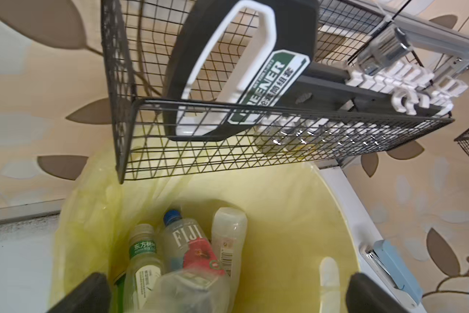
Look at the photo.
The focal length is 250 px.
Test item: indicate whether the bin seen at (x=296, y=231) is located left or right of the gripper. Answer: Horizontally, the bin is offset from the gripper to the right.
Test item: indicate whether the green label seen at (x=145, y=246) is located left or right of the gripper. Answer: Horizontally, the green label seen at (x=145, y=246) is offset from the gripper to the left.
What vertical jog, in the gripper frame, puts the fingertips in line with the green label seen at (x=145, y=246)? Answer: In the gripper's own frame, the vertical correction needed to align with the green label seen at (x=145, y=246) is 133 mm down.
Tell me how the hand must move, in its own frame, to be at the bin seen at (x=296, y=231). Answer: Measured from the fingertips in the gripper's frame, the bin seen at (x=296, y=231) lies 88 mm to the right, 145 mm down and 174 mm forward.
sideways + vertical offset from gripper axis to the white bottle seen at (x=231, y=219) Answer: The alignment correction needed for the white bottle seen at (x=231, y=219) in the gripper's frame is 3 mm to the right and 160 mm down.
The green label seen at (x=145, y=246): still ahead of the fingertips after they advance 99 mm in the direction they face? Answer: Yes.
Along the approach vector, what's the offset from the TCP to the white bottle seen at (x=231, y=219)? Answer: Ignoring sideways offset, the white bottle seen at (x=231, y=219) is ahead of the fingertips along the gripper's pointing direction by 211 mm.
